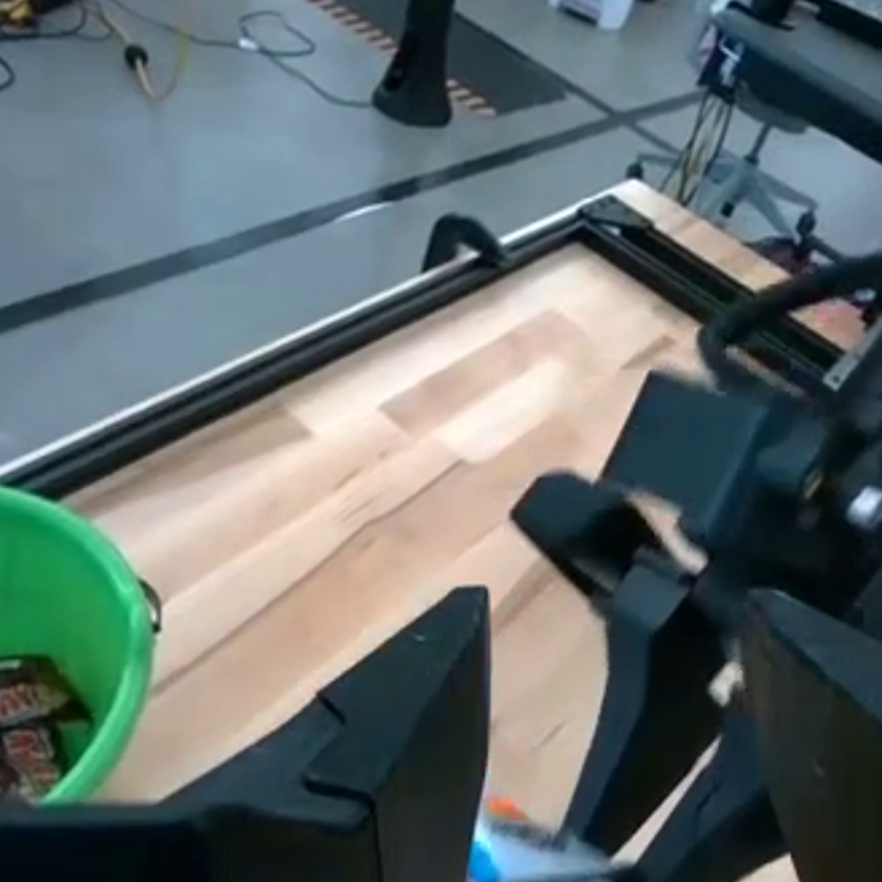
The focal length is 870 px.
Question: Relative to my fingertips, how far to the side is the dark brown candy bar at (x=6, y=693)?
Answer: 24.9 centimetres left

Question: How far should the fingers shift up or down, in the wrist frame, to be in line with the dark brown candy bar at (x=6, y=693)?
Answer: 16.7 centimetres down

Question: How far in front of the tool tip does the dark brown candy bar at (x=6, y=693) sit along the gripper's axis, ignoring sideways offset?
Answer: 23.0 centimetres

